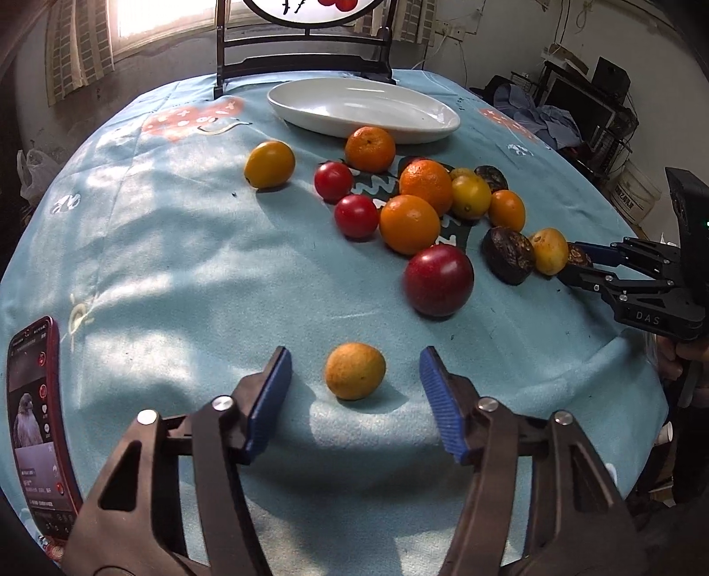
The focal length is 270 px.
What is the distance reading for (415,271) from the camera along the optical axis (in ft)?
0.46

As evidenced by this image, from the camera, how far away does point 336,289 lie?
155 millimetres

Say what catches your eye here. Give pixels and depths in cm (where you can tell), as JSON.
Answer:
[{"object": "red phone", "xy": [38, 426]}, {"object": "empty white oval plate", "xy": [364, 109], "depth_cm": 34.2}, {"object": "dark red plum", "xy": [439, 280], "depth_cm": 13.3}, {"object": "small pale orange fruit", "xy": [355, 371], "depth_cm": 10.6}]

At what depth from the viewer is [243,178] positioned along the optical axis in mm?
209

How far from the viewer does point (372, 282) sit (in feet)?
0.53

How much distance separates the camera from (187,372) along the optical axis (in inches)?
4.09

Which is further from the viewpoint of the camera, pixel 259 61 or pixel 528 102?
pixel 528 102

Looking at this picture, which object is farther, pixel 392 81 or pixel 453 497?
pixel 392 81

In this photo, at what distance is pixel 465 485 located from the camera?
0.305 ft

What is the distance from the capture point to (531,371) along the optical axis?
0.14m

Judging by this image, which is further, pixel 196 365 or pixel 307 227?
pixel 307 227

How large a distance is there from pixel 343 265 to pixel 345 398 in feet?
0.27

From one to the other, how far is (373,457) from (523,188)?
0.33 m

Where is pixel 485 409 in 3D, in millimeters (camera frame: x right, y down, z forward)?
(40, 39, 70)

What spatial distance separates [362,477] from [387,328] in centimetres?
7.9

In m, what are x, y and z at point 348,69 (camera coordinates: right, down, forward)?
(-0.013, -0.452, 0.455)

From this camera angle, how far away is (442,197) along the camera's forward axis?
18.2cm

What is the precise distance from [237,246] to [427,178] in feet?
0.45
